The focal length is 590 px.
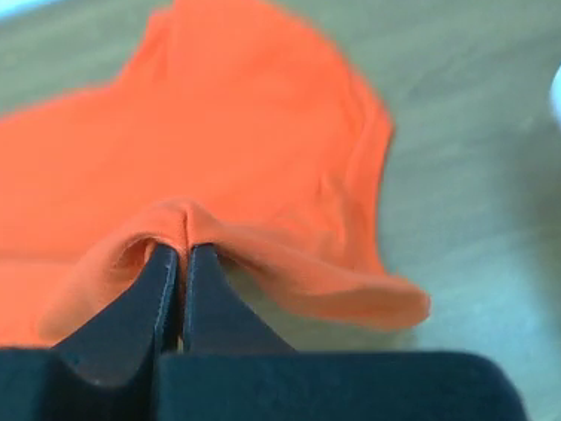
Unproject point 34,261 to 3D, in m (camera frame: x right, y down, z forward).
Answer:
(-0.215, 0.045, 0.493)

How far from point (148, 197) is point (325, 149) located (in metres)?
0.16

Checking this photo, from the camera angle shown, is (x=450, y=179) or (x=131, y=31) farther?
(x=131, y=31)

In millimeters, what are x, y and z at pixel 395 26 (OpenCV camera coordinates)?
(103, -168, 536)

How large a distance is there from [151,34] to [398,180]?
0.938 feet

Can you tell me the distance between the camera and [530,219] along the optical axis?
0.46m

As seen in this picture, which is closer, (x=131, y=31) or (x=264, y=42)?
(x=264, y=42)

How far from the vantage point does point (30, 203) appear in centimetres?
52.4

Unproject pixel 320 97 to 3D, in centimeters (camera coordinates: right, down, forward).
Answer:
(3.4, -10.0, 51.6)

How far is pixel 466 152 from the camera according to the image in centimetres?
48.5

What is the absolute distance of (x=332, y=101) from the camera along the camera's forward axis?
51.3 centimetres

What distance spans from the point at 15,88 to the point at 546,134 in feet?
1.67

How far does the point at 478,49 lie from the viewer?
20.22 inches

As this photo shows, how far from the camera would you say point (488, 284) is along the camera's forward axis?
0.45m

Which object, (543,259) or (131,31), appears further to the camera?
(131,31)

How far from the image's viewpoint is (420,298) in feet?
1.45

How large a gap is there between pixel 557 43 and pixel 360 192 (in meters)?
0.21

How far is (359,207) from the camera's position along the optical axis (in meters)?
0.48

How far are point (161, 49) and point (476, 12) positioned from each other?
0.29 metres

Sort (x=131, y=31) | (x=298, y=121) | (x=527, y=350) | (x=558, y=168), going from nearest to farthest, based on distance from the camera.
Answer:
(x=527, y=350)
(x=558, y=168)
(x=298, y=121)
(x=131, y=31)

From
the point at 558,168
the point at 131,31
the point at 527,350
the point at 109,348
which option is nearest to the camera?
the point at 109,348

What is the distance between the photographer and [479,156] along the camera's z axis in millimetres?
482

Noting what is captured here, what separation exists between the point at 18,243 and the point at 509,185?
41.6cm
